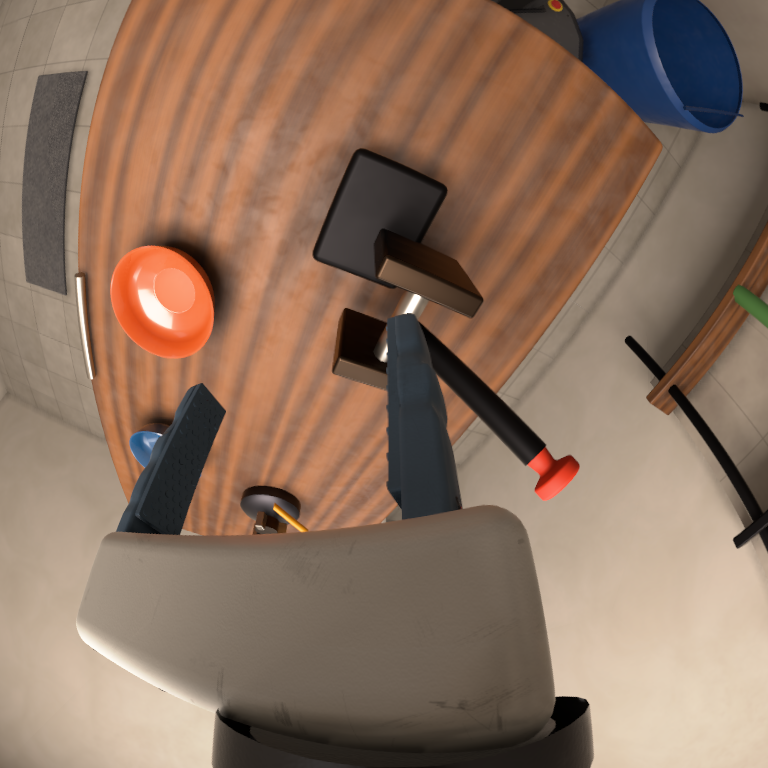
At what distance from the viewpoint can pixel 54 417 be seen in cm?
166.7

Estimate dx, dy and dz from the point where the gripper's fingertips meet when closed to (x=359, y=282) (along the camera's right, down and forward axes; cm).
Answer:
(-3.6, -11.5, 29.1)

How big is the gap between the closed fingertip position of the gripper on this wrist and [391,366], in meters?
0.03

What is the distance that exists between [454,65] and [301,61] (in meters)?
0.17

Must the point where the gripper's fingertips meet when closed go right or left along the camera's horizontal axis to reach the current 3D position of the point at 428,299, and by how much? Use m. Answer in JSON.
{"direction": "right", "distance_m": 0.035}

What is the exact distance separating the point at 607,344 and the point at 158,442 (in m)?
1.56

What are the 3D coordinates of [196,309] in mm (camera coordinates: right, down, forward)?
(-268, -107, 422)

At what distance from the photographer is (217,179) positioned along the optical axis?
32.2cm

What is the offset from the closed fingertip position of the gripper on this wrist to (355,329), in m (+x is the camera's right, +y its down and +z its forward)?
(-0.036, -0.043, 0.237)

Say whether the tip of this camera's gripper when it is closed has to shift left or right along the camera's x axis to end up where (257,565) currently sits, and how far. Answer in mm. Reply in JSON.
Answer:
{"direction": "left", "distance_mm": 29}

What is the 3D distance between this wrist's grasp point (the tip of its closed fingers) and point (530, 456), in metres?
0.18

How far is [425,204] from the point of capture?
319mm

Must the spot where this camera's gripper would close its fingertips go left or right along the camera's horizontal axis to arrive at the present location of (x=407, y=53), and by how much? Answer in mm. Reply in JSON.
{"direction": "right", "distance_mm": 22}

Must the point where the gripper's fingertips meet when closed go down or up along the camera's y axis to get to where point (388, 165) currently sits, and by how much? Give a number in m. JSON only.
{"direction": "up", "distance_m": 0.204}

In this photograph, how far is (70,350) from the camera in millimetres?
1345

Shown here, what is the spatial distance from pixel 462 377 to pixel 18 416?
3.10 m

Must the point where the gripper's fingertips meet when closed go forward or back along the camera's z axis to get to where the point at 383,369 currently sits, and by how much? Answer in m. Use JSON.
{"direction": "forward", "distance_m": 0.201}

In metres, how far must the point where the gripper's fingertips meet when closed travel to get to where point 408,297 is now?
0.18

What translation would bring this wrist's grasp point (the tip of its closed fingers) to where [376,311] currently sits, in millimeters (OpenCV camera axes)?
(-14, -82, 320)

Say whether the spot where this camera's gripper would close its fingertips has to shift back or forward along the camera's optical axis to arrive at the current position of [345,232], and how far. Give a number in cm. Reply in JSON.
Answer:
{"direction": "forward", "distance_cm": 20.1}
